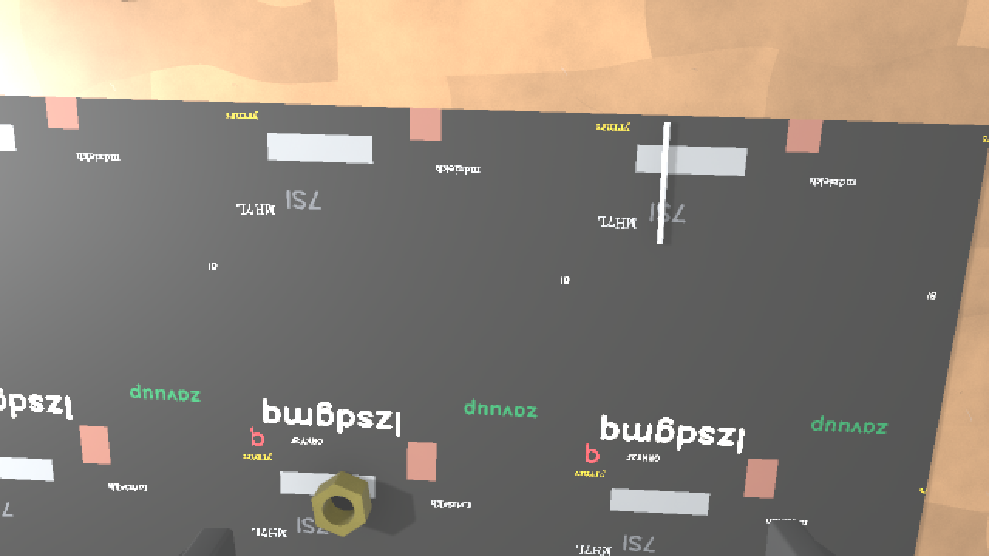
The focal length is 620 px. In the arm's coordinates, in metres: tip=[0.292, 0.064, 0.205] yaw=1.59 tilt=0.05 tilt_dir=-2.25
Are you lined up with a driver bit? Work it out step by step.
Driver bit: at (663, 183)
Spot straight below the gripper: (514, 282)
Offset right in the picture ≈ 0.086 m
Offset up in the picture ≈ 0.058 m
Picture right, in the arm's axes = (cos(yaw), sin(yaw)) = (cos(1.59), sin(1.59)) = (-0.019, 1.000)
Picture up, in the arm's axes = (-sin(yaw), cos(yaw)) = (-1.000, -0.019)
Move = offset right × picture right + offset up × picture up = 0.086 × (-0.019, 1.000) + 0.058 × (-1.000, -0.019) = (-0.060, 0.085) m
New position = tip + move = (0.292, 0.064) + (-0.060, 0.085) = (0.232, 0.149) m
Distance to move = √((-0.060)² + 0.085²) = 0.104 m
Lined up (within 0.02 m)? 0.104 ≥ 0.02, so no
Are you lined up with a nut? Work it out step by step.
Nut: at (336, 515)
Spot straight below the gripper: (514, 282)
Offset right in the picture ≈ -0.118 m
Offset up in the picture ≈ -0.151 m
Picture right, in the arm's axes = (cos(yaw), sin(yaw)) = (cos(1.59), sin(1.59)) = (-0.019, 1.000)
Picture up, in the arm's axes = (-sin(yaw), cos(yaw)) = (-1.000, -0.019)
Move = offset right × picture right + offset up × picture up = -0.118 × (-0.019, 1.000) + (-0.151) × (-1.000, -0.019) = (0.153, -0.115) m
New position = tip + move = (0.292, 0.064) + (0.153, -0.115) = (0.445, -0.051) m
Distance to move = √(0.153² + (-0.115)²) = 0.191 m
Lined up (within 0.02 m)? 0.191 ≥ 0.02, so no
